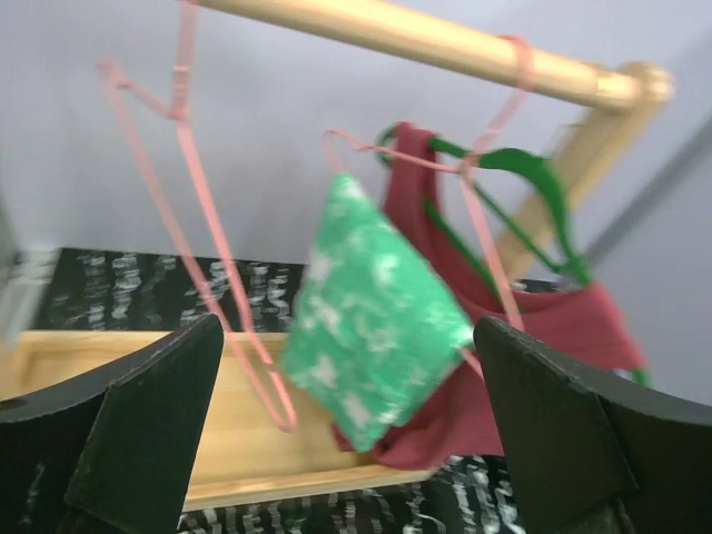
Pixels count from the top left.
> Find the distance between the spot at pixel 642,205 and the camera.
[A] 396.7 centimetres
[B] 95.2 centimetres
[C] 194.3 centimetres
B
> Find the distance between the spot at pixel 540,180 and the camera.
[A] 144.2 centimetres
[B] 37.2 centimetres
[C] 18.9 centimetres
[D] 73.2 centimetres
B
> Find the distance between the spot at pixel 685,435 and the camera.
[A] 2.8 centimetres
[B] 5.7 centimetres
B
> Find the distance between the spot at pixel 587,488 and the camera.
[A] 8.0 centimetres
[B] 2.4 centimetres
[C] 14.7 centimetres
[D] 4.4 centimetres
A
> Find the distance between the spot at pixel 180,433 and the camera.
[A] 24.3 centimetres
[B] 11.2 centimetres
B
